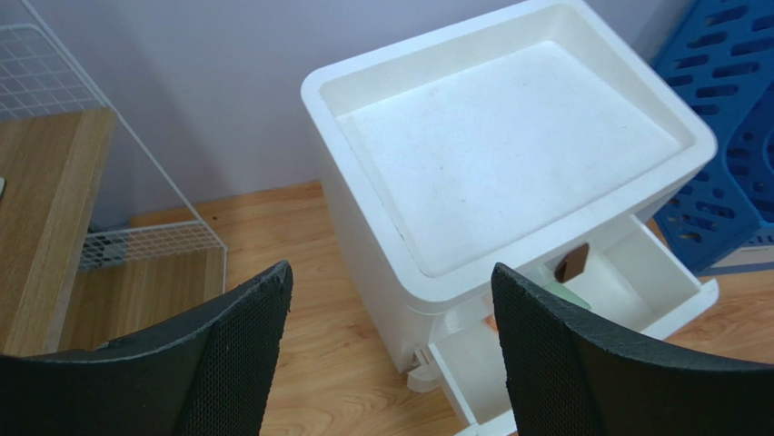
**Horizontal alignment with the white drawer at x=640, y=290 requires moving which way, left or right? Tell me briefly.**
The white drawer? right.

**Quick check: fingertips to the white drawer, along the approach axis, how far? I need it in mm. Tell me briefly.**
120 millimetres along the approach axis.

